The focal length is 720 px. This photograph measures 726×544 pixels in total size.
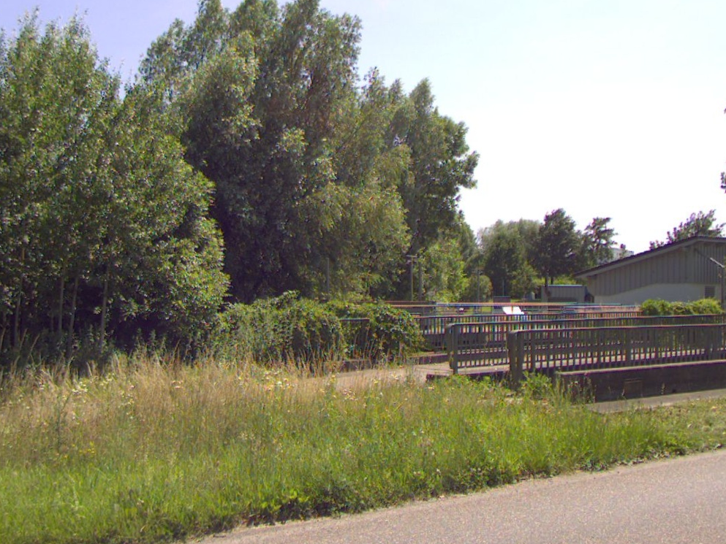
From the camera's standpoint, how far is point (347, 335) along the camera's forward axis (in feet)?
67.9

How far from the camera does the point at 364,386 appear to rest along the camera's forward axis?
7.91 m

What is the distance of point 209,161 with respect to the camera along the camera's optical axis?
93.3 feet

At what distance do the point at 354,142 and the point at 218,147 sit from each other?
6946 mm

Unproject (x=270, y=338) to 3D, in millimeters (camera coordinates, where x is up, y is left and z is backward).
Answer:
(-1607, 2368, -18052)

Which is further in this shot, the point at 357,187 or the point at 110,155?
the point at 357,187

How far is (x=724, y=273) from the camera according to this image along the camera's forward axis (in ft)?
110

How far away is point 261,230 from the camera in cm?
2716

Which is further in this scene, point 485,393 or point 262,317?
point 262,317

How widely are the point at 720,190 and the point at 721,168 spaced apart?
77 cm

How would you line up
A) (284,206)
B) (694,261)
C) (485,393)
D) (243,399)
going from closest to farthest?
(243,399), (485,393), (284,206), (694,261)

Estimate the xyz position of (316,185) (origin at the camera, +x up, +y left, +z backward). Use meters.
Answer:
(3.12, 1.82, -27.16)

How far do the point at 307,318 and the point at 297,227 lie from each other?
33.2 feet

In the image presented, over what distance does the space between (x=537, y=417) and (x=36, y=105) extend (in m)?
13.4

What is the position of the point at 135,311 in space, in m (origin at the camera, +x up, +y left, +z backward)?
(-1.01, 6.08, -18.52)

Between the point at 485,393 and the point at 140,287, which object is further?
the point at 140,287

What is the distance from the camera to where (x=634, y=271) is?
3549cm

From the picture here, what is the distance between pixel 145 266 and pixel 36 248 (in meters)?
2.68

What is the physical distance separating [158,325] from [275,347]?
3058 mm

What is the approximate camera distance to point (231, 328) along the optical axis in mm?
21655

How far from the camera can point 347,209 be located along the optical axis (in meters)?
28.6

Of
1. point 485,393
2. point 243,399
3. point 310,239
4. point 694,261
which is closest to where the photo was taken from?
point 243,399

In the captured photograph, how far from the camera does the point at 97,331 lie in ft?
55.7
